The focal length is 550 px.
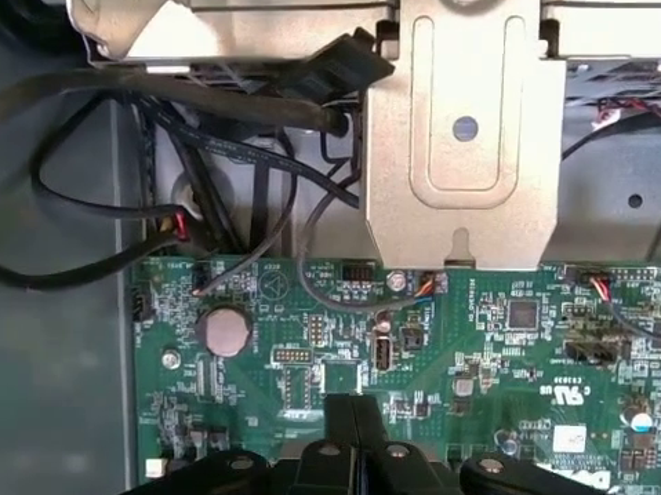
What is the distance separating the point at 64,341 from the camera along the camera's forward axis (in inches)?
6.84

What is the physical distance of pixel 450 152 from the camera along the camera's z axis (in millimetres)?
136

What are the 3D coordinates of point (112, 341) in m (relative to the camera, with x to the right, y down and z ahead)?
(-0.087, 0.037, 0.212)

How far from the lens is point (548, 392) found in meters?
0.227

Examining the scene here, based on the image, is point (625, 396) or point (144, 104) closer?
point (144, 104)

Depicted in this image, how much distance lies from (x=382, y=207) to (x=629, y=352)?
5.79 inches

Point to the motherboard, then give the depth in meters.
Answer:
[485,334], 0.225 meters

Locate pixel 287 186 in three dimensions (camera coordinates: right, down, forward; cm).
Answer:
(-1.9, -2.6, 23.5)

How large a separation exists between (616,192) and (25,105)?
0.219 meters

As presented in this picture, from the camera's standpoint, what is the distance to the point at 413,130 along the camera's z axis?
136 millimetres

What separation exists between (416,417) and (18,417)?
150 millimetres

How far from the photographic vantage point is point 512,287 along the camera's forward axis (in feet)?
0.731

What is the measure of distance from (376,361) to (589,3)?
14.0 centimetres

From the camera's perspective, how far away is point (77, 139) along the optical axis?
0.179m

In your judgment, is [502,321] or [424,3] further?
[502,321]

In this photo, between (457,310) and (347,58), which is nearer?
(347,58)

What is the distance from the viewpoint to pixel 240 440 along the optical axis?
0.759 ft

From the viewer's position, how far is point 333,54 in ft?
0.414
